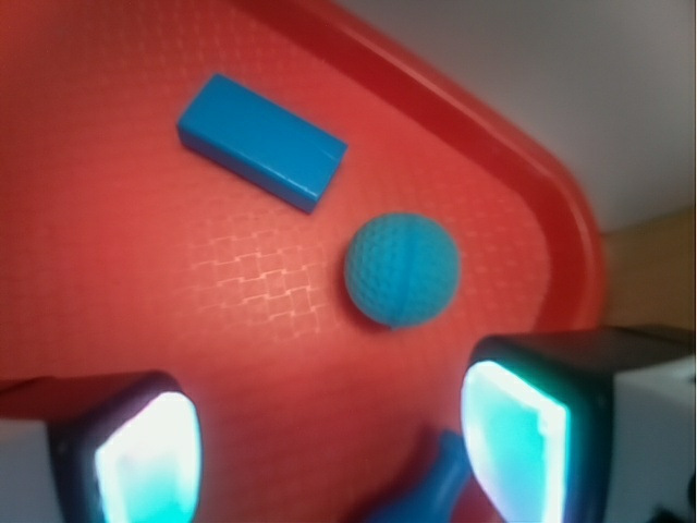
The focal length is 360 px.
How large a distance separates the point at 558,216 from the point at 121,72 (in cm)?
20.5

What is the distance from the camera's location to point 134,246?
0.434 feet

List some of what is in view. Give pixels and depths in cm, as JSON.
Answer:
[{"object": "blue ball", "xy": [402, 269], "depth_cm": 11.2}]

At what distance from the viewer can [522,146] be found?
160 millimetres

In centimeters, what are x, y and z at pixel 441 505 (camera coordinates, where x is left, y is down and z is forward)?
(-3.6, 7.8, 11.4)

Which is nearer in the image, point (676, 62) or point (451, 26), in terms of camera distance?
point (676, 62)

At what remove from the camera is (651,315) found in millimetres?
133

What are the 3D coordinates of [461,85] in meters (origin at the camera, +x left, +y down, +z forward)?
(-0.059, -0.083, 0.160)

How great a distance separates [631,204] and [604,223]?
0.017 m

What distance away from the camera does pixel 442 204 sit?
0.530 feet

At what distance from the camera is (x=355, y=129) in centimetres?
16.0

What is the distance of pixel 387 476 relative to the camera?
0.134 meters

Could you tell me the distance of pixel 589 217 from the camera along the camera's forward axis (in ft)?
0.527

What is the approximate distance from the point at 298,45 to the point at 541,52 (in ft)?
0.341

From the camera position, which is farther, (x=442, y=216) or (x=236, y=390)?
(x=442, y=216)

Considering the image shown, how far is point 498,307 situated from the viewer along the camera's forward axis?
15.8 centimetres

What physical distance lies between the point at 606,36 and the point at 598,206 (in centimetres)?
8.2
